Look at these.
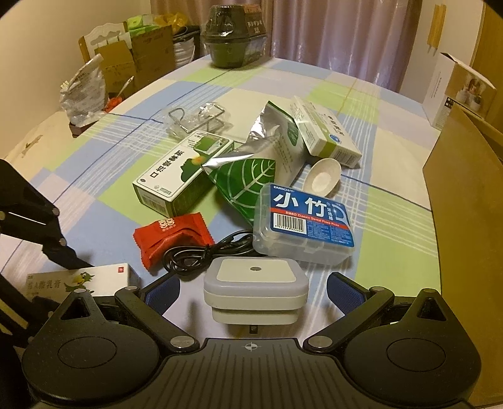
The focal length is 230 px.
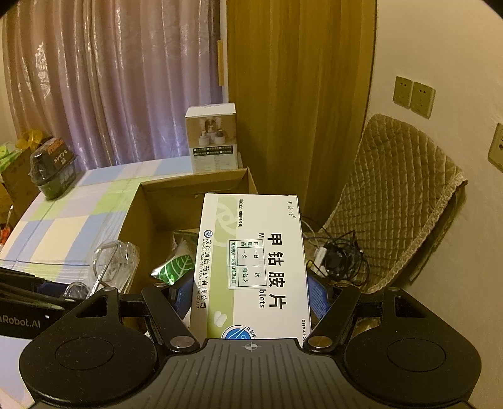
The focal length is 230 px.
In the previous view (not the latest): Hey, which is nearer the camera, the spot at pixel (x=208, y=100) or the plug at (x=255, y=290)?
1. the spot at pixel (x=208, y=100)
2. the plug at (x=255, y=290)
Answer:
2. the plug at (x=255, y=290)
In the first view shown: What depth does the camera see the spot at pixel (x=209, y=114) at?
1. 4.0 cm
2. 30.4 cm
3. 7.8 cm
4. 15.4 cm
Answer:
2. 30.4 cm
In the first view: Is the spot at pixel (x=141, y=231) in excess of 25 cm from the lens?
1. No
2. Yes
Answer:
1. No
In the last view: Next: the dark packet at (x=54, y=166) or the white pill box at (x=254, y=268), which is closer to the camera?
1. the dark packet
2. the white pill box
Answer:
2. the white pill box
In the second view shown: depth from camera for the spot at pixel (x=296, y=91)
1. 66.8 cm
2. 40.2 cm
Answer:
1. 66.8 cm
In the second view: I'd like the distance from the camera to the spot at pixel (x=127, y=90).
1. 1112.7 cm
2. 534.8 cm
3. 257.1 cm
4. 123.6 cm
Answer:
4. 123.6 cm
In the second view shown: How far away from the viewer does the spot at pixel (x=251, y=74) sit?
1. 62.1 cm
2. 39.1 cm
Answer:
1. 62.1 cm
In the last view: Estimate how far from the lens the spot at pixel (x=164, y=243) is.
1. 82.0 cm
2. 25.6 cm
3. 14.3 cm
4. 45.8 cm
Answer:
4. 45.8 cm
